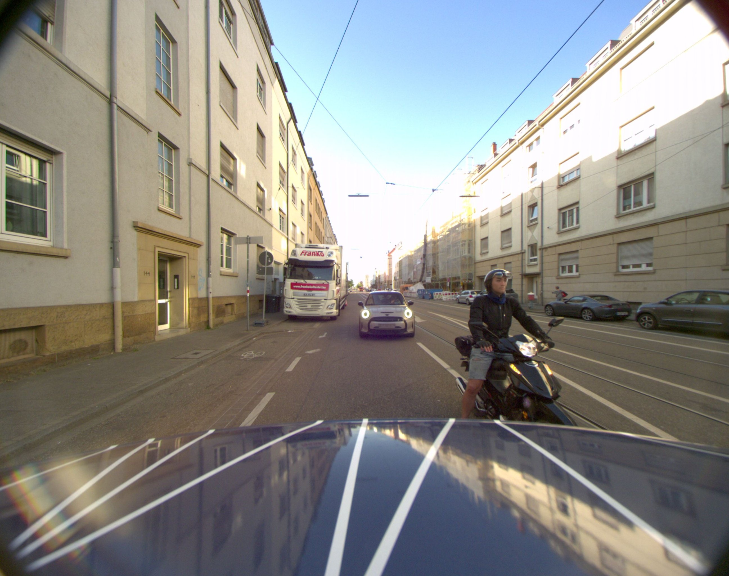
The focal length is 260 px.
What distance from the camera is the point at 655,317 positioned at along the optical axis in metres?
9.29

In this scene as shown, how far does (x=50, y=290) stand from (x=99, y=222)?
65.4 inches

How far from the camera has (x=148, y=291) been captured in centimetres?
648

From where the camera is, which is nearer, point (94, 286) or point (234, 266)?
point (94, 286)

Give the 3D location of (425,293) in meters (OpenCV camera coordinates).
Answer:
(8.92, 0.35, 38.27)

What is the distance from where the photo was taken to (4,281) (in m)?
3.86

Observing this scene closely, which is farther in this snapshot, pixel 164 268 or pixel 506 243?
pixel 506 243

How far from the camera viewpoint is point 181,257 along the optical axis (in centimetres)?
776

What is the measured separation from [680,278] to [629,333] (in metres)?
5.27

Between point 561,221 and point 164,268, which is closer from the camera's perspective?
point 164,268

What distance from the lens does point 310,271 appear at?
11.6 metres

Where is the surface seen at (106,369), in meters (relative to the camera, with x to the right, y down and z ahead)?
(-5.01, 1.51, 4.94)

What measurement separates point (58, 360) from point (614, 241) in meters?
22.3

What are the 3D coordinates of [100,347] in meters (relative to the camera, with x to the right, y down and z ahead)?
(-5.47, 1.17, 5.27)

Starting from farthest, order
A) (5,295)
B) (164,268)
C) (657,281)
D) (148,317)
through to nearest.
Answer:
(657,281)
(164,268)
(148,317)
(5,295)

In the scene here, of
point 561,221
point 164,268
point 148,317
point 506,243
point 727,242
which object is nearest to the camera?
point 148,317

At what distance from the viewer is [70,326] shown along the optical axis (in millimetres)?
4713

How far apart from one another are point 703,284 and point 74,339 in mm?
20670

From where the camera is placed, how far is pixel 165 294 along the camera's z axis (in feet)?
25.4

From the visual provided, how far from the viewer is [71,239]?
4770 mm

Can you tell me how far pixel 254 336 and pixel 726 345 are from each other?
566 inches

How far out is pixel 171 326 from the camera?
7806 mm

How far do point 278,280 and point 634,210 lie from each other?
21.7 metres
